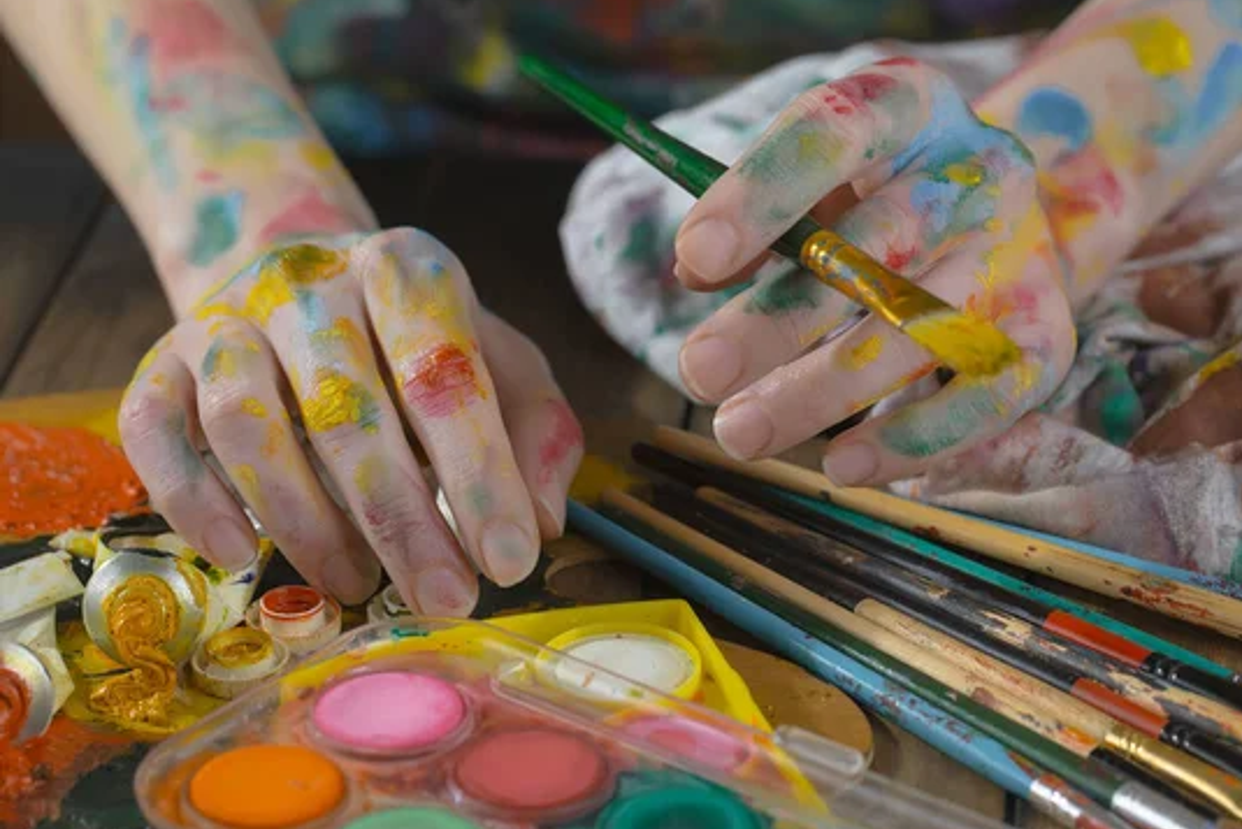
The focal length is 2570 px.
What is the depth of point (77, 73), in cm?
78.3
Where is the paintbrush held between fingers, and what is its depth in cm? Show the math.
Pixel: (802, 242)
Opposite edges: (518, 61), (1001, 368)
Apparent size = sqrt((1001 - 518)^2 + (368 - 61)^2) = 572 px
Real size: about 12.7 cm
Distance from the camera = focal length * real size / apparent size = 2570 * 12.7 / 572 = 57.1 cm
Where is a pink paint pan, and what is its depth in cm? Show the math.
Pixel: (391, 714)
Opposite edges: (312, 716), (472, 714)
Apparent size = sqrt((472 - 312)^2 + (716 - 714)^2) = 160 px
Real size: about 3.5 cm
Distance from the camera = focal length * real size / apparent size = 2570 * 3.5 / 160 = 56.2 cm
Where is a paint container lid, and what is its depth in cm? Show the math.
Pixel: (625, 660)
Opposite edges: (551, 660), (699, 665)
Apparent size = sqrt((699 - 551)^2 + (665 - 660)^2) = 148 px
Real size: about 3.5 cm
Distance from the camera = focal length * real size / apparent size = 2570 * 3.5 / 148 = 60.8 cm
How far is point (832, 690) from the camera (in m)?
0.60
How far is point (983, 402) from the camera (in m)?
0.62
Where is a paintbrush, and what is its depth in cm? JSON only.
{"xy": [1041, 700], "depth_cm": 57.5}
